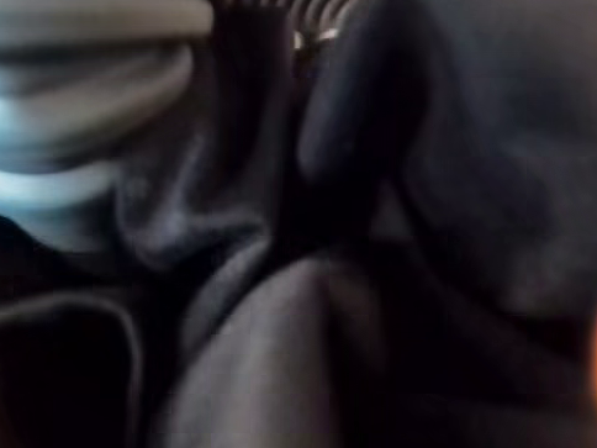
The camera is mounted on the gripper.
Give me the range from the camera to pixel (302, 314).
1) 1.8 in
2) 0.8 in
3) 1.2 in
1
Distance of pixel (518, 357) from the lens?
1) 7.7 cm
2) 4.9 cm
2
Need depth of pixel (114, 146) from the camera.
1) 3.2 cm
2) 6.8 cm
2
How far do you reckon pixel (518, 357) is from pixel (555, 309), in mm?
8 mm.
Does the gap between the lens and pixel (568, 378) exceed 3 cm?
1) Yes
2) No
1
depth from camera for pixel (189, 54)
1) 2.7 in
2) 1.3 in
1
